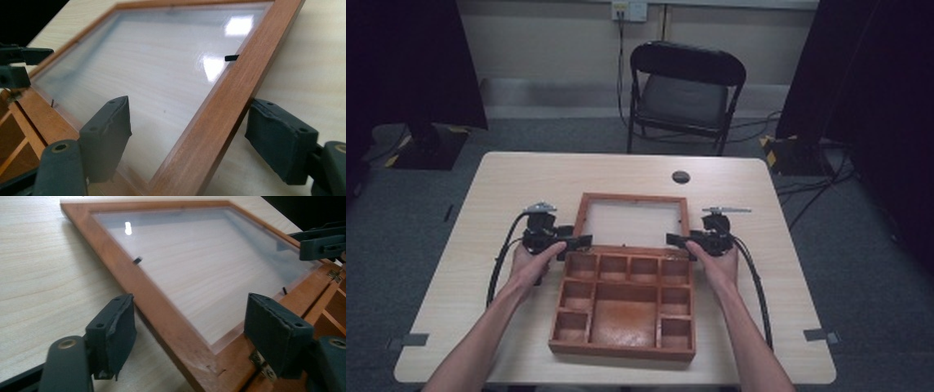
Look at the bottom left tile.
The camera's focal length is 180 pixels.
The depth of the spot at column 129, row 375 minus the depth of the metal hinge at column 260, row 365 comes out to 3.0 cm.
Looking at the spot at column 282, row 238 and the spot at column 334, row 295, the camera sits closer to the spot at column 334, row 295.
Measured point to point, the metal hinge at column 260, row 365 and the spot at column 334, row 295 are 16.6 cm apart.
From the lens, the spot at column 175, row 341 is about 8.9 cm away.
Of the spot at column 23, row 290 and the spot at column 196, row 359, nearest the camera position is the spot at column 196, row 359.
The segment joining the spot at column 129, row 375 and the spot at column 98, row 250 has a length of 8.9 cm.
